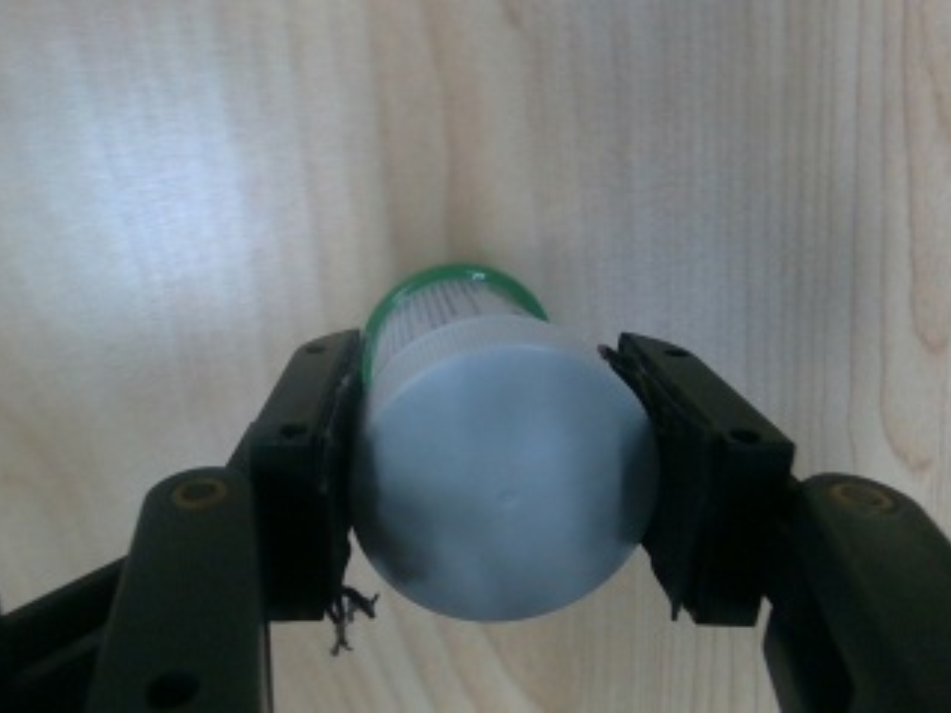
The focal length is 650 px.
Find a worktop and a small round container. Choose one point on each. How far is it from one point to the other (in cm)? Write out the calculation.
Worktop: pixel (93, 224), depth ≈ 13.5 cm
Small round container: pixel (494, 476), depth ≈ 7.7 cm
Gap across the image ≈ 8.8 cm
Depth gap = 13.5 - 7.7 = 5.8 cm
Straight-line distance = √(gap across the image² + depth gap²) = √(8.8² + 5.8²) = 10.5 cm
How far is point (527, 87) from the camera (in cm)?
13.1
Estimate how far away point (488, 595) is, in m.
0.08
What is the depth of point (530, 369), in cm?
7.6
